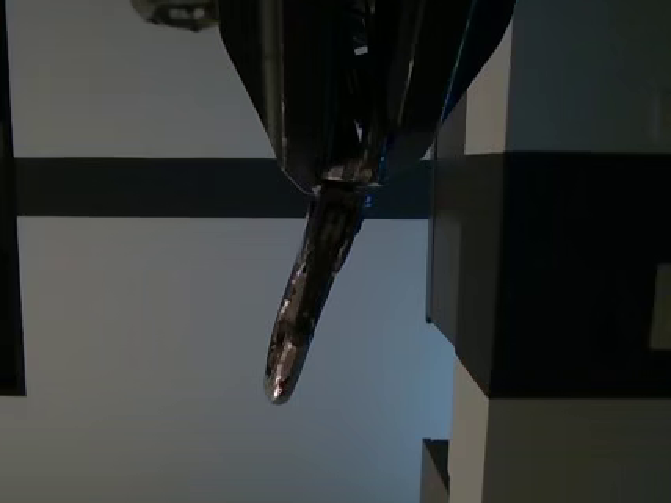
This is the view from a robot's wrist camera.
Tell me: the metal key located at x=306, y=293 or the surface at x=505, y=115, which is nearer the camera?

The metal key located at x=306, y=293 is closer to the camera.

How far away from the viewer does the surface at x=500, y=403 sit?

The surface at x=500, y=403 sits about 0.571 metres away.

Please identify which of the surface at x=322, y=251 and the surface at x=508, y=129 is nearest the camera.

The closer one is the surface at x=322, y=251.

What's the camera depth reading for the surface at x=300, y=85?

Maybe 0.077 metres.

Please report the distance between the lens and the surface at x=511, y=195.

Close to 0.548 metres.

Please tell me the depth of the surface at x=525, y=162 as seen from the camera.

The depth is 0.545 metres.

